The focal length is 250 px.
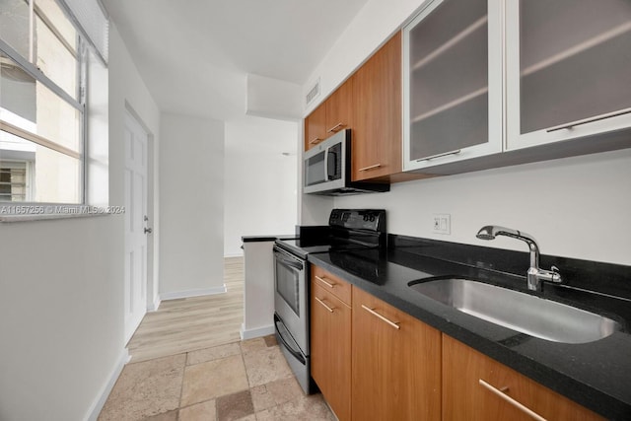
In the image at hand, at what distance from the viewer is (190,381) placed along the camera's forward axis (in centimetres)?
174

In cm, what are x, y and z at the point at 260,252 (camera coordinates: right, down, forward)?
(-51, 40, 235)

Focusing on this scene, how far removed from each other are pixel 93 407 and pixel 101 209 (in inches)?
44.0

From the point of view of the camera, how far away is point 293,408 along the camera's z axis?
150 cm

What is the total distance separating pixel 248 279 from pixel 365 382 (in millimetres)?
1506

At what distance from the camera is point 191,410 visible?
1.49m

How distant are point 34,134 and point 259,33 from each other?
4.65 ft

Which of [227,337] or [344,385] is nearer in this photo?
[344,385]

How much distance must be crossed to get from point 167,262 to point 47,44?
8.46 feet

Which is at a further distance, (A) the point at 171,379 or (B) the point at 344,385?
(A) the point at 171,379

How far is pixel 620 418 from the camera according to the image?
38cm

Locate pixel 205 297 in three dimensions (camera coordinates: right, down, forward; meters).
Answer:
(-1.46, 1.15, 3.32)

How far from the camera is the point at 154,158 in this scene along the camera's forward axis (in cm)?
294

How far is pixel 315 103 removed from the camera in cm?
223

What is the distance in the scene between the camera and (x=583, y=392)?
42 cm

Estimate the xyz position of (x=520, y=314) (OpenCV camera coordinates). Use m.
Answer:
(0.76, 0.38, 0.92)

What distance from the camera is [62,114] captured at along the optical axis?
136 centimetres

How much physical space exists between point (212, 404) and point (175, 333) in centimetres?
111

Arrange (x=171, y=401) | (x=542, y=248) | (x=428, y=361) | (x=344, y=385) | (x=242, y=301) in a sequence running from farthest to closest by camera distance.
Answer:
(x=242, y=301) > (x=171, y=401) > (x=344, y=385) > (x=542, y=248) > (x=428, y=361)

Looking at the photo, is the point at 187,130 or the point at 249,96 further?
the point at 187,130

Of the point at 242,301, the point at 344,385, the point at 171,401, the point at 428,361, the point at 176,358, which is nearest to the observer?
the point at 428,361

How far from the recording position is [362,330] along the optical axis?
1.08 m

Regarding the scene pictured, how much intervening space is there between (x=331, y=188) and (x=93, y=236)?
4.94 feet
